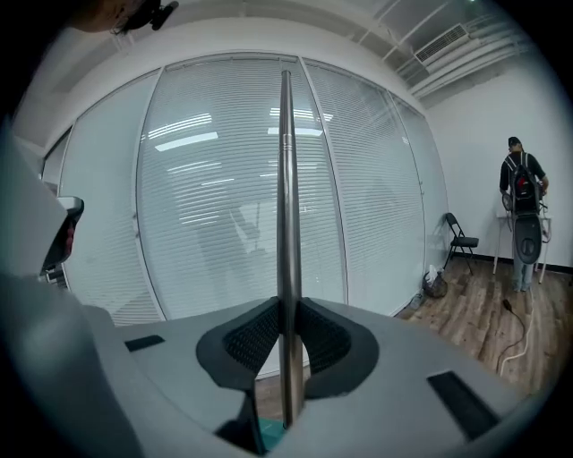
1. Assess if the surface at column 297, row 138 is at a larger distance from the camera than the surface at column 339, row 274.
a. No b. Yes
a
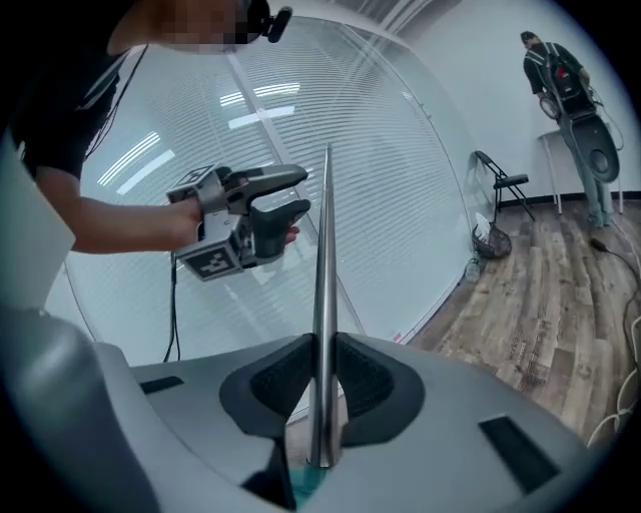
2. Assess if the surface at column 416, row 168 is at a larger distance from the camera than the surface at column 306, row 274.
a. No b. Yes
b
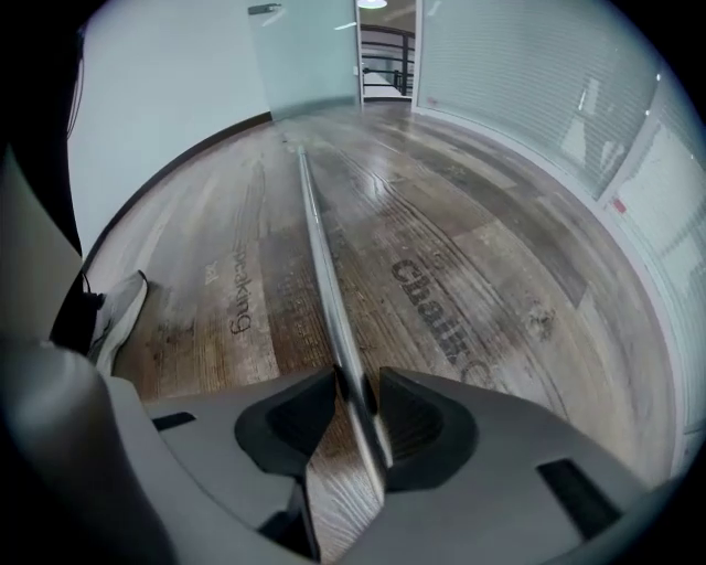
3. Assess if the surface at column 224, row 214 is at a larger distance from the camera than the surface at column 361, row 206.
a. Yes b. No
a
